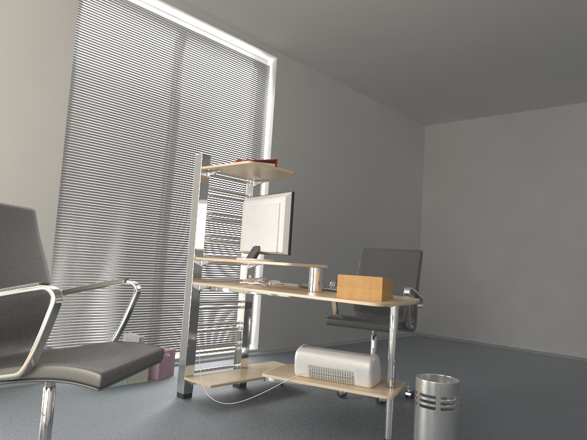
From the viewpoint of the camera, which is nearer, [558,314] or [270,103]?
[270,103]

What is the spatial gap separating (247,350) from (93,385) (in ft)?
7.10

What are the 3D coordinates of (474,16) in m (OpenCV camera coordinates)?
(1.48, -1.67, 4.16)

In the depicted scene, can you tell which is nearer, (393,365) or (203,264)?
(393,365)

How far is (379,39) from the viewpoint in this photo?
4.68 metres

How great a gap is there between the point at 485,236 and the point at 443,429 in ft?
15.3

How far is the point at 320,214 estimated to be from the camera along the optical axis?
5.56m

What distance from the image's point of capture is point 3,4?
3225 millimetres

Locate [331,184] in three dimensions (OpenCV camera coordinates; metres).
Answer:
(0.42, -0.40, 5.71)

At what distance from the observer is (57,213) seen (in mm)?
3532

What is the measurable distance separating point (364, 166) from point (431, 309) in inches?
90.5

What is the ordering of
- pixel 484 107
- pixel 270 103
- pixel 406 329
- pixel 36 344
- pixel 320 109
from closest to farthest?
pixel 36 344
pixel 406 329
pixel 270 103
pixel 320 109
pixel 484 107

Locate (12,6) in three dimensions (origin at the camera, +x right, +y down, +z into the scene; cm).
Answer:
(-180, -137, 327)

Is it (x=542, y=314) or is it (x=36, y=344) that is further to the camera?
(x=542, y=314)

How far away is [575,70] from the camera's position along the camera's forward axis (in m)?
5.10

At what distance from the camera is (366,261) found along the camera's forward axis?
3989 mm

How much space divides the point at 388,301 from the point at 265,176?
4.34ft

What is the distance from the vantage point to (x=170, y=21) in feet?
13.9

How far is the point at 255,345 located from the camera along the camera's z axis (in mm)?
4871

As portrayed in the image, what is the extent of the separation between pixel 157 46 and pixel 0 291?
3.12 m

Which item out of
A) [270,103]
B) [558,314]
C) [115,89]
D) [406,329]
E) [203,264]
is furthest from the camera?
[558,314]

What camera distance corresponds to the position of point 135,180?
3.98m

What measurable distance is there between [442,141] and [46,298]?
6.18 meters
